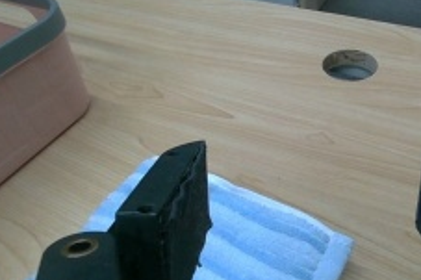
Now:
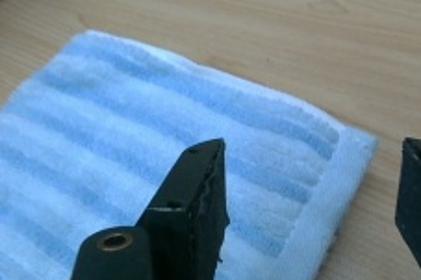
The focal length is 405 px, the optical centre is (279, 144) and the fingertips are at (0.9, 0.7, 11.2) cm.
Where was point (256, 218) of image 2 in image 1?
out of view
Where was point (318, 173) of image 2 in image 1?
[316, 262]
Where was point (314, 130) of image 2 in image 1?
[314, 235]
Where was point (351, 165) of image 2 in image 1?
[337, 257]
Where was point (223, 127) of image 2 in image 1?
[253, 229]
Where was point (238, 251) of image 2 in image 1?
out of view
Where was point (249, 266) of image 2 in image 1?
out of view
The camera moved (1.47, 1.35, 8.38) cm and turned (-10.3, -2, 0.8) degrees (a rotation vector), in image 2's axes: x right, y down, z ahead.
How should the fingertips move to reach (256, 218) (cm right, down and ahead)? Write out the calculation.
Match in image 1: out of view, so can't triangulate
Depth by eye ≈ 13.0 cm
Right of the camera = (x − centre x) × depth / focal length = (256 − 279) × 13.0 / 405 = -0.7 cm
Down from the camera = (y − centre y) × depth / focal length = (218 − 144) × 13.0 / 405 = 2.4 cm
Offset = (right, down, depth) − fingertips = (-0.7, 2.4, 13.0) − (0.9, 0.7, 11.2) = (-1.6, 1.7, 1.8) cm
Would the fingertips close on that exact spot? no
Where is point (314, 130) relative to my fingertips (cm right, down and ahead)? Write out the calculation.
Match in image 1: (314, 235)
Lens distortion: small
Without the rotation = (314, 235) rotated by (10.3, 2, -0.8) degrees = (328, 160)
Disparity in y = 160 − 130 = 30 px
Pixels from centre = 160 − 144 = 16 px
Depth = (focal length × move down − pixels from centre × move ahead) / disparity = (405 × 1.35 − 16 × 8.38) / 30 = (546.75 − 134.08) / 30 = 412.67 / 30 = 13.8 cm
Right of the camera = (x − centre x) × depth / focal length = (314 − 279) × 13.8 / 405 = 1.2 cm
Down from the camera = (y − centre y) × depth / focal length = (130 − 144) × 13.8 / 405 = -0.5 cm
Offset = (right, down, depth) − fingertips = (1.2, -0.5, 13.8) − (0.9, 0.7, 11.2) = (0.3, -1.2, 2.6) cm
Would the fingertips close on that exact spot? no
